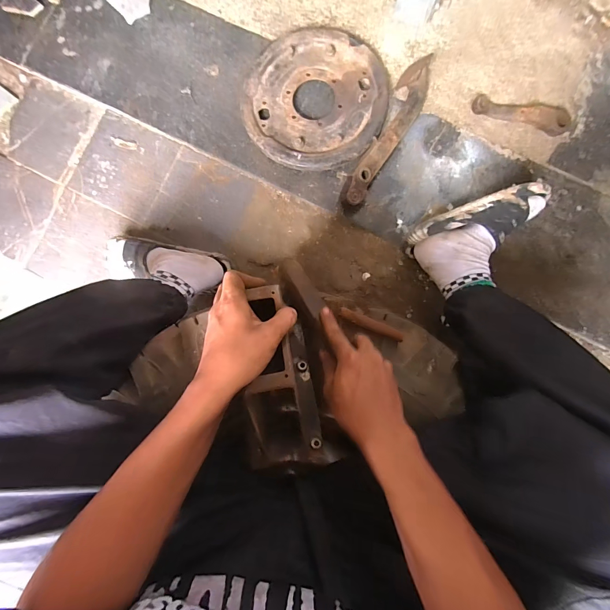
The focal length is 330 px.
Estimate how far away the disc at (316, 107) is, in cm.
70.0
